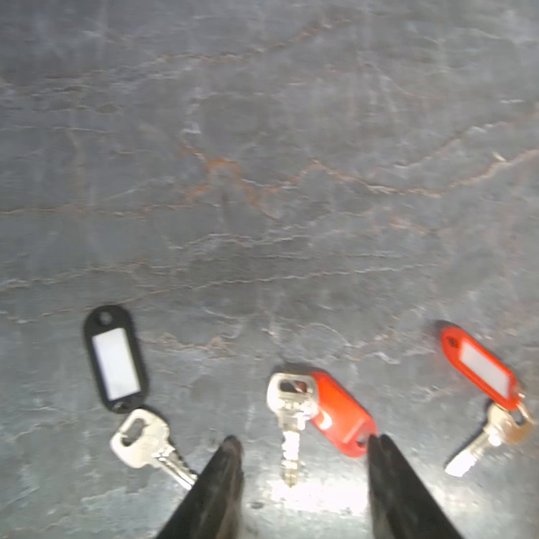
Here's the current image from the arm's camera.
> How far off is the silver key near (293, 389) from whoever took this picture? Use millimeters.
About 159 millimeters
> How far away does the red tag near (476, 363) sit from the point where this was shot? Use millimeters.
About 163 millimeters
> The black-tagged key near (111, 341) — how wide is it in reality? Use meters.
About 0.023 meters
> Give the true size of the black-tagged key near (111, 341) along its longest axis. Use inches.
About 1.9 inches
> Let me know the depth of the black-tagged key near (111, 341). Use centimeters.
About 15.4 centimeters
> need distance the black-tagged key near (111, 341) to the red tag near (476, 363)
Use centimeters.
About 18.0 centimeters
